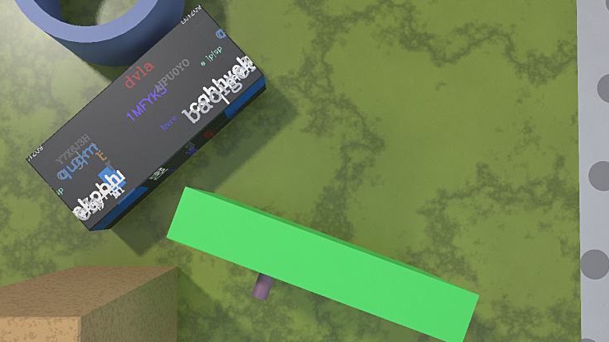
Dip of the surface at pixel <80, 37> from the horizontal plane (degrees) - 1 deg
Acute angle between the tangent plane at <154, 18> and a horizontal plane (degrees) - 90 deg
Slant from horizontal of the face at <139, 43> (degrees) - 90 deg
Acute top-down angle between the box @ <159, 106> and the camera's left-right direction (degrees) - 42 deg
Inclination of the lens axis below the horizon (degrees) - 85 deg
